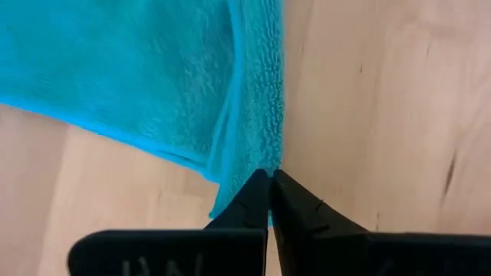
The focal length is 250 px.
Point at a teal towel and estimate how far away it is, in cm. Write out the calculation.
Pixel: (154, 71)
Endpoints: (22, 108), (282, 108)
Apparent size = 282 − 22 = 260 px
True size ≈ 16.2 cm
Distance from the camera = focal length × true size / apparent size = 250 × 16.2 / 260 = 15.6 cm
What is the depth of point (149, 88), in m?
0.154
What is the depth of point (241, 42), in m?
0.148
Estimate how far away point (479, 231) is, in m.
0.142
